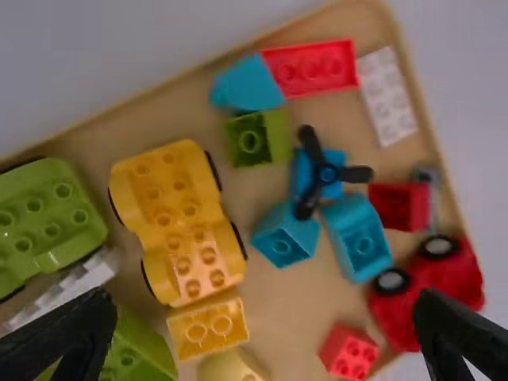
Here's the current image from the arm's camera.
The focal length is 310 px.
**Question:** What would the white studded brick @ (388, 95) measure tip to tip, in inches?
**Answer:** 2.6 inches

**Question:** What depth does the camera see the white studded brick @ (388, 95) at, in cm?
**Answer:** 22.4 centimetres

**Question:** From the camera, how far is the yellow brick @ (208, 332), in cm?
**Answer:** 19.9 centimetres

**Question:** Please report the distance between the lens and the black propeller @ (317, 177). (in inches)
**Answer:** 7.9 inches

